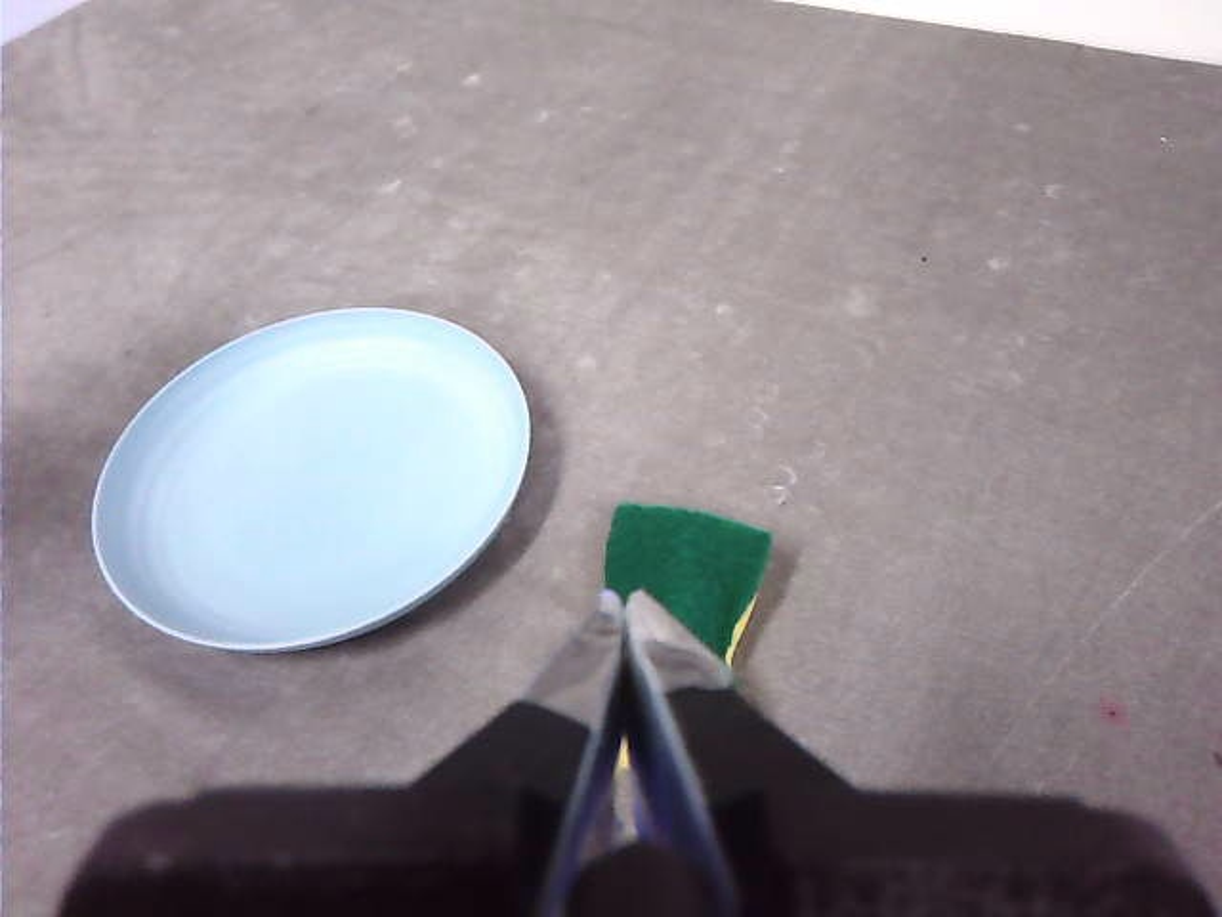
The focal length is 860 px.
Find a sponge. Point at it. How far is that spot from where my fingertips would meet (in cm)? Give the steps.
Where the fingertips would meet: pixel (625, 622), depth ≈ 13.4 cm
Sponge: pixel (701, 562), depth ≈ 34.5 cm
Forward = object depth − fingertip depth = 34.5 − 13.4 = 21.1 cm
Right of the fingertips ≈ 3.0 cm
Down from the fingertips ≈ 1.7 cm
Distance = √(forward² + right² + down²) = √(21.1² + 3.0² + 1.7²) = 21.4 cm
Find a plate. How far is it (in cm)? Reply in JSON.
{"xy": [316, 476], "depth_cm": 42.3}
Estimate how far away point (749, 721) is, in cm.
9.3
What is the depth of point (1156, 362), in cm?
44.3
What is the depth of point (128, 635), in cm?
37.9
